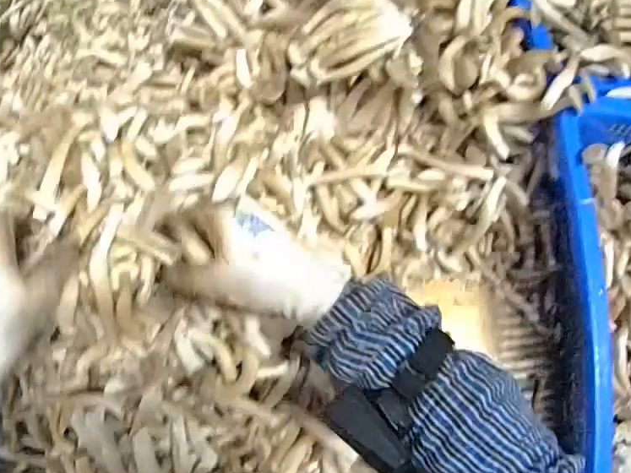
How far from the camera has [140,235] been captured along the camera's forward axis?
1.556ft

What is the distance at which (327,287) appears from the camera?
39.4cm

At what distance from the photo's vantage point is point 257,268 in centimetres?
39.3

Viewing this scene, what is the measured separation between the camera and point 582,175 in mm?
508

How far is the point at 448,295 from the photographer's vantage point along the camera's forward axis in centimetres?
63.6

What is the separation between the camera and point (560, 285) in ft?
2.086

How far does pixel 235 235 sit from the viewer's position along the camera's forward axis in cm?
40.1

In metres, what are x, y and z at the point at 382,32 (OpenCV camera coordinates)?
(0.079, -0.219, 0.527)

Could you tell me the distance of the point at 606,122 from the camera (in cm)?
53.5

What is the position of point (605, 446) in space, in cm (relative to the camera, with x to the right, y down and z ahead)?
(30.8, 19.6, 43.8)

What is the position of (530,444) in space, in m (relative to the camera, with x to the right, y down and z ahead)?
(0.160, 0.140, 0.328)

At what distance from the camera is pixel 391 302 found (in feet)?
1.254
